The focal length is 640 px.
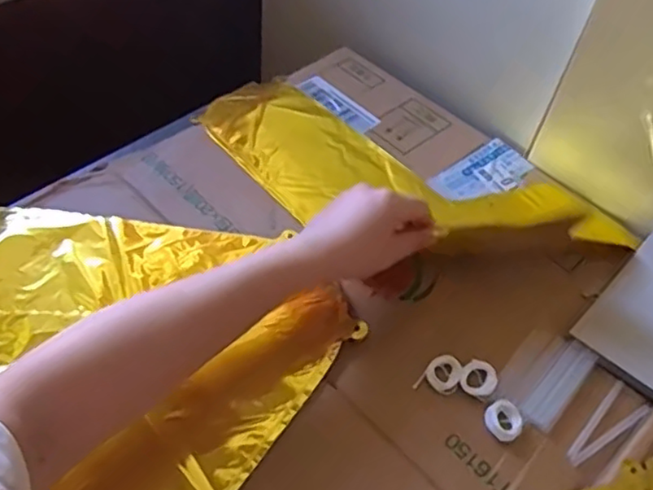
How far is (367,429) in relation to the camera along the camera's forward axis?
1.494 ft

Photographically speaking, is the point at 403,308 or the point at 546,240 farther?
the point at 546,240

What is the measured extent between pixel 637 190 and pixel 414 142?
0.221 m

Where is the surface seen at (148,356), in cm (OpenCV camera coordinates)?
(-10.5, 6.6, 37.3)

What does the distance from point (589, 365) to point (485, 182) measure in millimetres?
203

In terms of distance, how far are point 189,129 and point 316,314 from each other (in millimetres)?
258

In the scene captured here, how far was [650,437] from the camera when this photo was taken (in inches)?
18.60

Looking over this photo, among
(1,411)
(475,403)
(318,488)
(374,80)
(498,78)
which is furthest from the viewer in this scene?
(498,78)

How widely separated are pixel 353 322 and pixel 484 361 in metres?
0.103

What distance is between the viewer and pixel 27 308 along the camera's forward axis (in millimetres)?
495

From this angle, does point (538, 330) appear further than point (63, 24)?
No

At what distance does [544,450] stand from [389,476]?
0.113 meters

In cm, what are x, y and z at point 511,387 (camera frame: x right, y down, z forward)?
(13.7, 10.5, 48.2)

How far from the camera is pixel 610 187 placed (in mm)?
649

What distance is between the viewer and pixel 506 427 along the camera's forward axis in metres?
0.460

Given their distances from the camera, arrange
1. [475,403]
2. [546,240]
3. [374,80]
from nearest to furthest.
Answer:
[475,403] → [546,240] → [374,80]

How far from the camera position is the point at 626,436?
47.1 centimetres

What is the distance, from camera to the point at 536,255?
58.1 cm

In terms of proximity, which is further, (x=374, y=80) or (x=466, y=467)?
(x=374, y=80)

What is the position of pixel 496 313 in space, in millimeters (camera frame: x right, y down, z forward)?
(137, 56, 526)

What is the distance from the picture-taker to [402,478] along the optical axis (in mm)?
437

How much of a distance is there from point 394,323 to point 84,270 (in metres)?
0.256

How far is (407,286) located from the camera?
1.767ft
